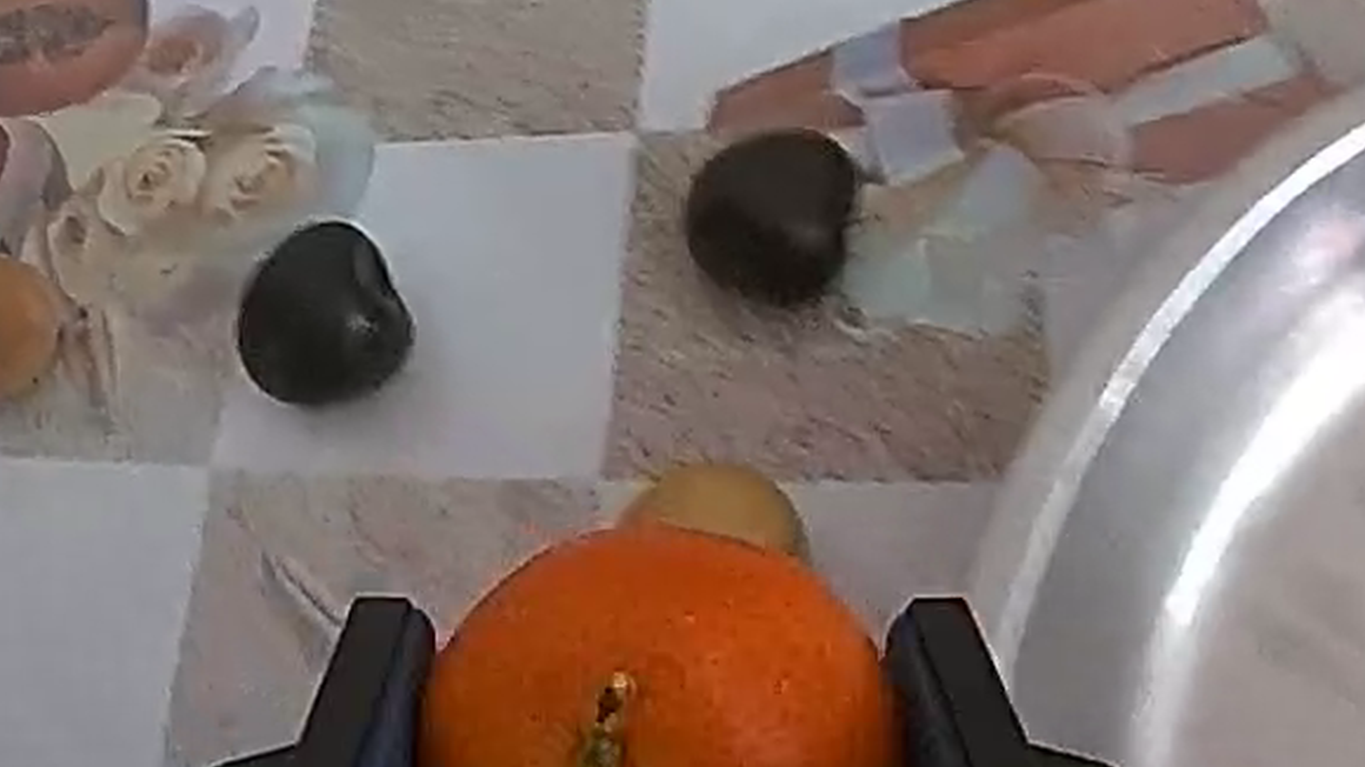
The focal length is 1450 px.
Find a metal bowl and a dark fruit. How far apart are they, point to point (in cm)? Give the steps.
Metal bowl: at (1337, 525), depth ≈ 18.7 cm
Dark fruit: at (318, 323), depth ≈ 21.8 cm
Gap in the image plane ≈ 15.1 cm
Depth gap = 21.8 - 18.7 = 3.1 cm
Total distance = sqrt(gap in the image plane^2 + depth gap^2) = sqrt(15.1^2 + 3.1^2) = 15.4 cm
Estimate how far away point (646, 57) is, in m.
0.250
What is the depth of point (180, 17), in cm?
28.1
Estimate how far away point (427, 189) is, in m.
0.248
